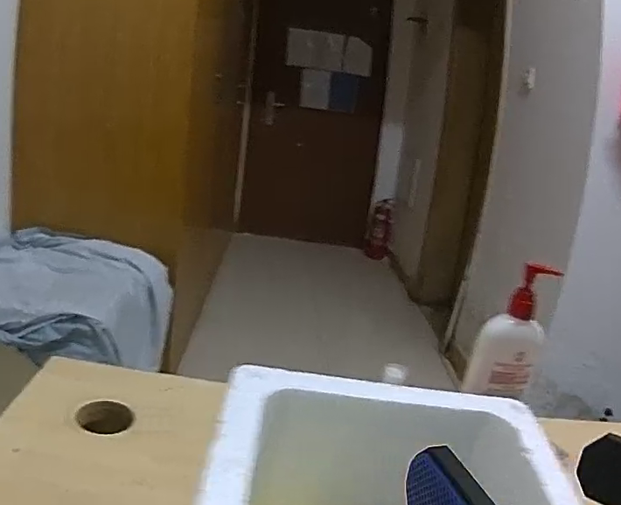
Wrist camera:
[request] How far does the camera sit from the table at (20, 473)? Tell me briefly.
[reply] The table at (20, 473) sits 0.37 meters from the camera.
